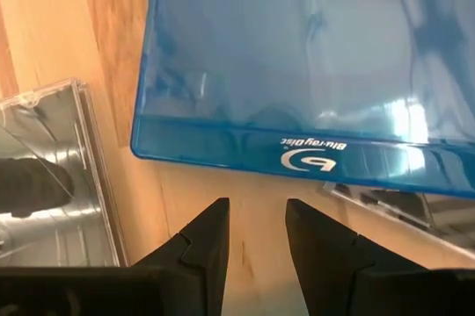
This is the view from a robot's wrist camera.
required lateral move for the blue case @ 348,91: right
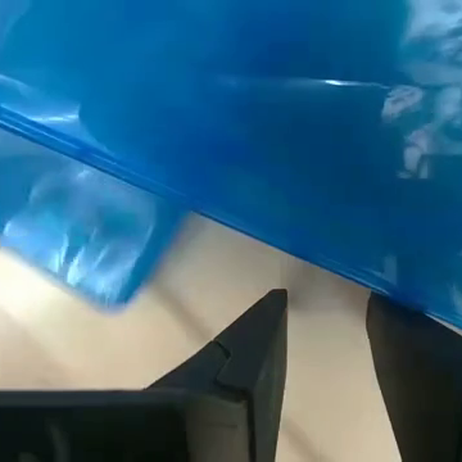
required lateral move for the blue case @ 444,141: right
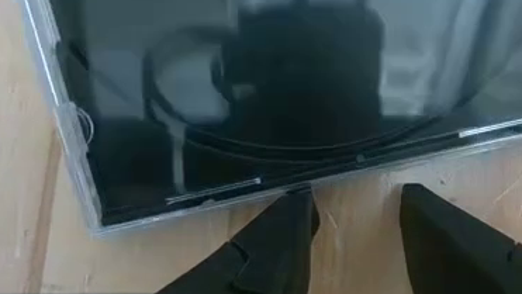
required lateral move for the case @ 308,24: left
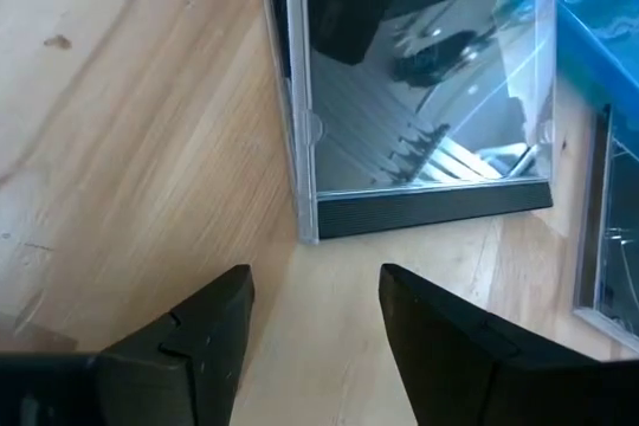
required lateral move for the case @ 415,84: right
